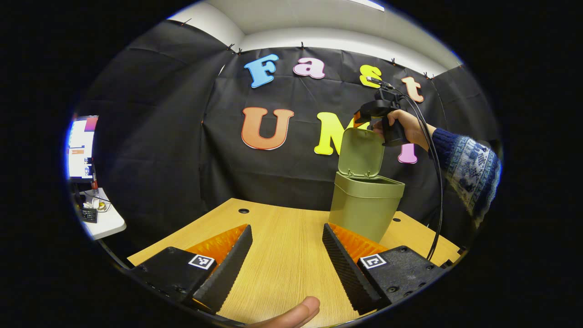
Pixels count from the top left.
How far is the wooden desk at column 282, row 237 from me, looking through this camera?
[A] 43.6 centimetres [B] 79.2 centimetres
A
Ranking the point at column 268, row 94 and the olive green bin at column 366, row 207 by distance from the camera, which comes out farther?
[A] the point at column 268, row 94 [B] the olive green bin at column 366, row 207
A
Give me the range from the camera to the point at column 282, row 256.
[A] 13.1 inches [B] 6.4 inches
A
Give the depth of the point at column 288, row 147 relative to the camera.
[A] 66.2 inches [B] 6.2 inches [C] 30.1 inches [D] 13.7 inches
C
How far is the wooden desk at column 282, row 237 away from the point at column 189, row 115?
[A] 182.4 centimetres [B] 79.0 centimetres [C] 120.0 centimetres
B
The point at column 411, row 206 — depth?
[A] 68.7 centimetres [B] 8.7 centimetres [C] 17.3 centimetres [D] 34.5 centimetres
A
